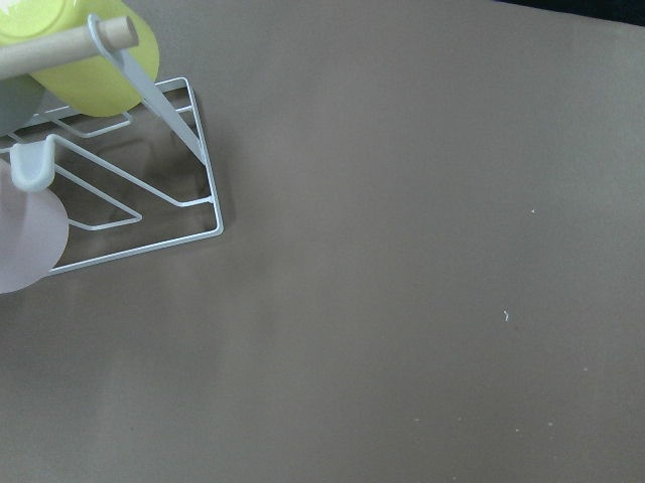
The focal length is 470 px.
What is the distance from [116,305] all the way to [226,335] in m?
0.090

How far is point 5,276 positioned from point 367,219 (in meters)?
0.243

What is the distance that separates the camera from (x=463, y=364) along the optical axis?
0.355 meters

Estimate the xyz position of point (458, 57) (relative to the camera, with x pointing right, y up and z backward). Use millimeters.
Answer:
(112, 155, -390)

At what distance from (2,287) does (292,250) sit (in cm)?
19.1

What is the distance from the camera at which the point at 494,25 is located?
0.393m

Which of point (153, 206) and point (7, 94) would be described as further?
point (153, 206)

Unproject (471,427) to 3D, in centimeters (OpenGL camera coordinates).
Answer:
(11.0, -13.7, -34.9)

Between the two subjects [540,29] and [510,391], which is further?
[540,29]

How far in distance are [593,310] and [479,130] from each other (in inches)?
6.54

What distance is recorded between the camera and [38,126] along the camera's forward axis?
15.27 inches

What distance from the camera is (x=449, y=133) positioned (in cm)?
38.1

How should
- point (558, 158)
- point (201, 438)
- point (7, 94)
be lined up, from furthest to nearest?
1. point (558, 158)
2. point (201, 438)
3. point (7, 94)

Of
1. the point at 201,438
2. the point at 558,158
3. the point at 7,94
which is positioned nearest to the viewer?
the point at 7,94

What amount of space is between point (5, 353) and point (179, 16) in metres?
0.309

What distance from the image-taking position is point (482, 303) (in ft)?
1.186

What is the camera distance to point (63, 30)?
0.230m

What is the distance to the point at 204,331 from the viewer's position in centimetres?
36.2

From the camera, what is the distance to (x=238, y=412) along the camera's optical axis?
353 millimetres

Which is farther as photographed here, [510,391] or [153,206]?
[153,206]

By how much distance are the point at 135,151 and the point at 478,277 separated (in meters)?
0.292

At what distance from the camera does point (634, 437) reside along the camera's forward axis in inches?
13.60

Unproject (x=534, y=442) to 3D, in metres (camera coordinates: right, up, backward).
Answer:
(0.157, -0.147, -0.346)
